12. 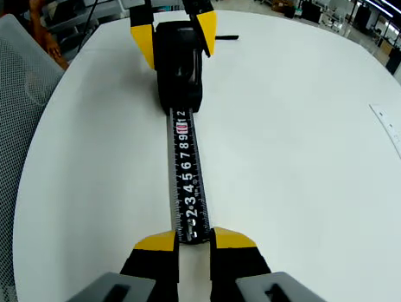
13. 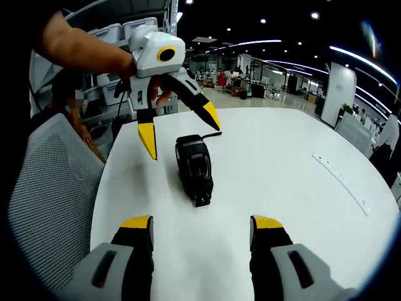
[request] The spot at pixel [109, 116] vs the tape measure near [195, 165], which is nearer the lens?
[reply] tape measure near [195, 165]
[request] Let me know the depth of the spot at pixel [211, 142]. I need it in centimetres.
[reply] 35.5
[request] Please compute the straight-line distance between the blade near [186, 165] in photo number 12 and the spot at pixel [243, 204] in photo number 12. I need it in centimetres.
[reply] 5.7
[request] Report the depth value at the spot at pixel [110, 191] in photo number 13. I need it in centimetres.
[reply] 21.0
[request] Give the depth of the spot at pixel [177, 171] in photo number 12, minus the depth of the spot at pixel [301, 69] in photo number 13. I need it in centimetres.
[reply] -371.0
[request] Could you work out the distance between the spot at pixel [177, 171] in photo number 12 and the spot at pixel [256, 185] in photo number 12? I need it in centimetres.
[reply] 6.9
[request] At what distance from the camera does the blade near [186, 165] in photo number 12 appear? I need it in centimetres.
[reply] 14.9
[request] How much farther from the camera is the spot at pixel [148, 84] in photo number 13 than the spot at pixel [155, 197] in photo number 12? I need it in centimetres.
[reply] 3.5
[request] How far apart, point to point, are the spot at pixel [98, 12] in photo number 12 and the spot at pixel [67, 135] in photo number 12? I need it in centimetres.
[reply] 94.3
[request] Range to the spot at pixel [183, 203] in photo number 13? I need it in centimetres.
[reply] 20.2
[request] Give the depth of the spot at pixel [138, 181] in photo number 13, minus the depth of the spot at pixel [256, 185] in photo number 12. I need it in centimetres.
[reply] 8.6
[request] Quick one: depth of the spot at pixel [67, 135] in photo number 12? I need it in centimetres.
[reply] 17.1
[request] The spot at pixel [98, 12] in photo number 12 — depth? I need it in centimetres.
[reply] 65.2
